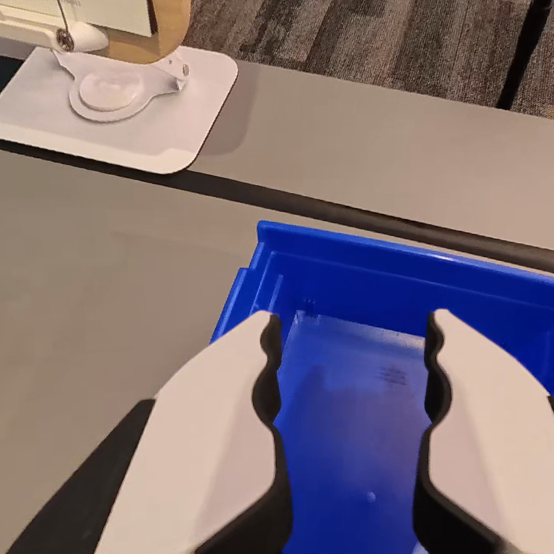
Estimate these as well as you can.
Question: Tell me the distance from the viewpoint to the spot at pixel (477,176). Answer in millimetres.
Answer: Somewhere near 397 millimetres.

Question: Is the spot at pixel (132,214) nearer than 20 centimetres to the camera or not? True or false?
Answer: false

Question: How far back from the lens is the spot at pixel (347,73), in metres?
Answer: The depth is 1.573 metres.

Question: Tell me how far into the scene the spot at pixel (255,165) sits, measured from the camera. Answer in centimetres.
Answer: Its depth is about 44.7 centimetres.

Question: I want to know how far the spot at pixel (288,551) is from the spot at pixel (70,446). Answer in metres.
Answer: Best guess: 0.182 metres.

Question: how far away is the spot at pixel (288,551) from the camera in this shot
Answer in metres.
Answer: Looks like 0.268 metres.

